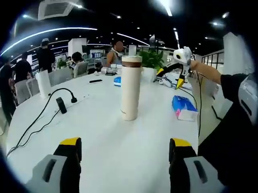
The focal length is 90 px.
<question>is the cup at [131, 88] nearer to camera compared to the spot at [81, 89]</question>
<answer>yep</answer>
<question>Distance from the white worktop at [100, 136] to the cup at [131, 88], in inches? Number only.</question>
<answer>6.9</answer>
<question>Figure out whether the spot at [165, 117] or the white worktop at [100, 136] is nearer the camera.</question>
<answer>white worktop at [100, 136]</answer>
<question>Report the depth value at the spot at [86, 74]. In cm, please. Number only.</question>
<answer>180.6</answer>
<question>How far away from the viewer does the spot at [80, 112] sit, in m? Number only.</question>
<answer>0.328</answer>
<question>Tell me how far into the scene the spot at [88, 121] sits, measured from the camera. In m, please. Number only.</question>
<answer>0.289</answer>
